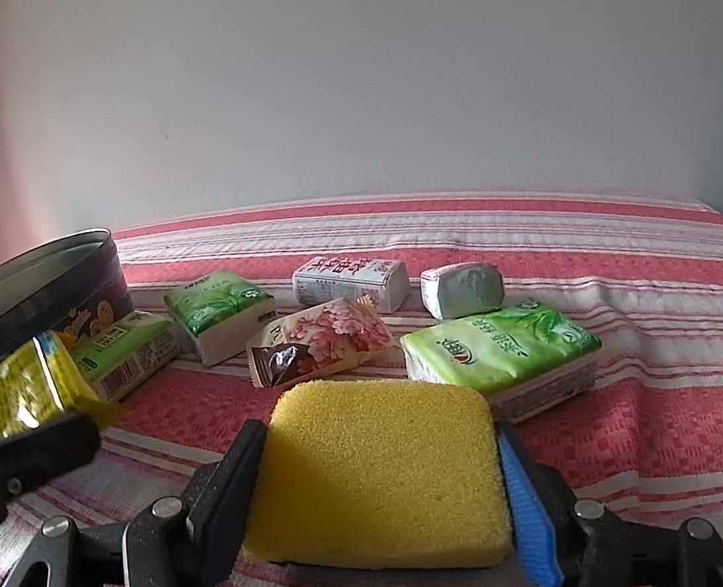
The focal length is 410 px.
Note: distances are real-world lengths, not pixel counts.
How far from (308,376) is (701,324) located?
232 mm

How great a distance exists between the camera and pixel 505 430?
0.104 m

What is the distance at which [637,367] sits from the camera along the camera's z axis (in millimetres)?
154

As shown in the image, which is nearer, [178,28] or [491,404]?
[491,404]

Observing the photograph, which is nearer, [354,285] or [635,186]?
[354,285]

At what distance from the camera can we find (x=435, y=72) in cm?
46.5

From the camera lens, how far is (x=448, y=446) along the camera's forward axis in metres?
0.103

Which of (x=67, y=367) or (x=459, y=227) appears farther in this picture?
(x=459, y=227)

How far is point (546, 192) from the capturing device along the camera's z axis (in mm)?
497

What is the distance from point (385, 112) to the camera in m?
0.499

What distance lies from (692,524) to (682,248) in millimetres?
335

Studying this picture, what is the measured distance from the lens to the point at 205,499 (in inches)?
2.96

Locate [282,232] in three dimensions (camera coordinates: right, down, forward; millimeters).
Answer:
(-86, -66, 433)

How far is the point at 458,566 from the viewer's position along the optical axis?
0.083 m

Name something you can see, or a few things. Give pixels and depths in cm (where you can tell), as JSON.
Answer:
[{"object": "grey-white pack", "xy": [463, 284], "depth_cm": 17.8}, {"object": "tin", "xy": [6, 288]}, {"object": "packet", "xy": [26, 394]}, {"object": "white carton", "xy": [351, 277], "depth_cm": 24.1}, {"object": "yellow sponge", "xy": [385, 473], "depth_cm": 9.8}, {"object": "striped bedspread", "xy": [702, 394], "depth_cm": 13.6}]

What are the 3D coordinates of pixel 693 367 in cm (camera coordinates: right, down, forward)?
(16.7, 3.5, 15.3)

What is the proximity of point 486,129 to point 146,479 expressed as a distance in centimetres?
51.9

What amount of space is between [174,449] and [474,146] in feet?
1.607
